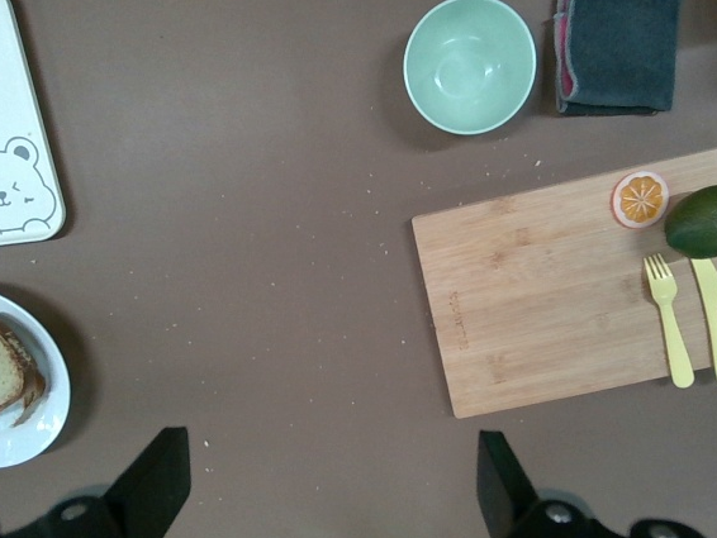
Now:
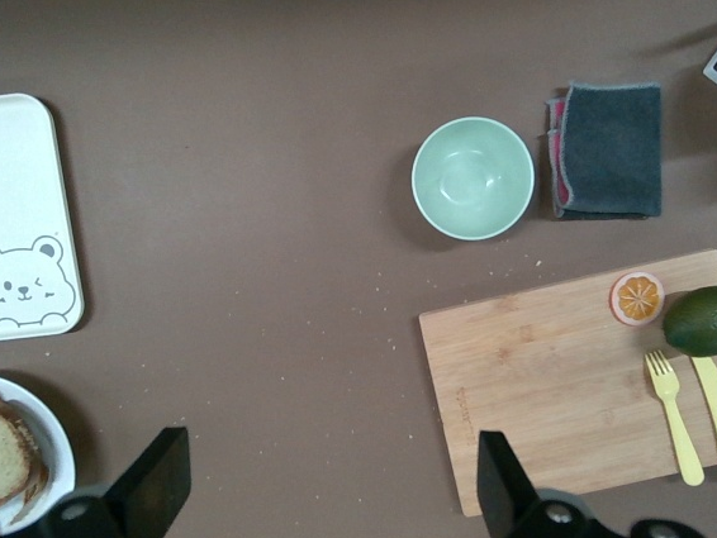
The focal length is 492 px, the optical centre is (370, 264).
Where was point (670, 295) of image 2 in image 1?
[675, 196]
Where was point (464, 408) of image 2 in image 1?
[457, 313]
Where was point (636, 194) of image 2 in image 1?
[646, 85]
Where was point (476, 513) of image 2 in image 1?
[469, 415]
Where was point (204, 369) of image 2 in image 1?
[193, 275]
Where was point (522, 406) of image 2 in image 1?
[516, 311]
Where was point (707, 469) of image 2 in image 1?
[698, 371]
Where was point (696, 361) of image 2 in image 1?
[696, 264]
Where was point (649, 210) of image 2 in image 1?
[659, 104]
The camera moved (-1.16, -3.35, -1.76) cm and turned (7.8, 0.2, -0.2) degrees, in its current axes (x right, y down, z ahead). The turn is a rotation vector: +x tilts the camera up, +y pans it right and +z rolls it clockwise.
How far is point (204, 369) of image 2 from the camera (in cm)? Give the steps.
Same point in image 1: (193, 275)
Lens distortion: small
Without the rotation = (193, 275) rotated by (-7.8, -0.2, 0.2) degrees = (189, 342)
Parallax in y = 342 - 369 = -27 px
Pixels from centre = 342 - 264 = 78 px
Depth = (focal length * move down - pixels from centre * move ahead) / parallax = (492 * (-3.35) - 78 * (-1.76)) / (-27) = (-1648.2 - (-137.28)) / (-27) = -1510.92 / (-27) = 56.0 cm
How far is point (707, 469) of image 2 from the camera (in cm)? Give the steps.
Same point in image 1: (698, 371)
Lens distortion: small
Without the rotation = (698, 371) rotated by (-7.8, -0.2, 0.2) degrees = (708, 445)
Parallax in y = 445 - 469 = -24 px
Pixels from centre = 445 - 264 = 181 px
Depth = (focal length * move down - pixels from centre * move ahead) / parallax = (492 * (-3.35) - 181 * (-1.76)) / (-24) = (-1648.2 - (-318.56)) / (-24) = -1329.64 / (-24) = 55.4 cm
